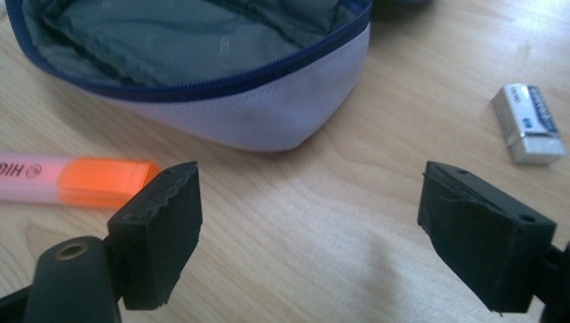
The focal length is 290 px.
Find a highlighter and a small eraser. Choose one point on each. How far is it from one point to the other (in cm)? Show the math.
Highlighter: at (84, 181), depth: about 13.6 cm
Small eraser: at (535, 144), depth: about 13.7 cm
Offset across the image: about 21.3 cm
Depth offset = 13.7 - 13.6 = 0.1 cm
Distance = sqrt(offset across the image^2 + depth offset^2) = sqrt(21.3^2 + 0.1^2) = 21.3 cm
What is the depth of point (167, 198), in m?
0.073
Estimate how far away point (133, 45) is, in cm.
18.8
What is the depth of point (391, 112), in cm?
16.4
